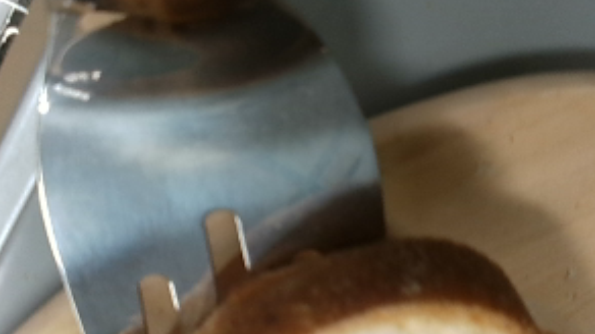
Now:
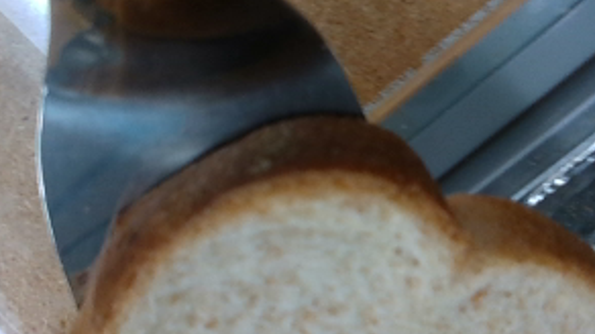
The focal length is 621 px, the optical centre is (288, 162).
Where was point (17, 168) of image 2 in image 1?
out of view
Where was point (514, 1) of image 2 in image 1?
out of view
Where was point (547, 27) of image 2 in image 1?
out of view
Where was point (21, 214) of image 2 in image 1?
out of view
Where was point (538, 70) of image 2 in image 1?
out of view
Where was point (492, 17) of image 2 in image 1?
out of view
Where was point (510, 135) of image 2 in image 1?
out of view
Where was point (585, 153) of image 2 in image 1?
out of view
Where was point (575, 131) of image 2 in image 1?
out of view
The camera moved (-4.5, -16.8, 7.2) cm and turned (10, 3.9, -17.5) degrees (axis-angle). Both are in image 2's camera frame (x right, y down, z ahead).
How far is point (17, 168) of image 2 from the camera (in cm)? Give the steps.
Same point in image 1: out of view, so can't triangulate
Depth by eye ≈ 23.7 cm
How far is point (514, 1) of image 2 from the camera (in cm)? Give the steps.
Same point in image 1: out of view, so can't triangulate
Depth by eye ≈ 17.1 cm
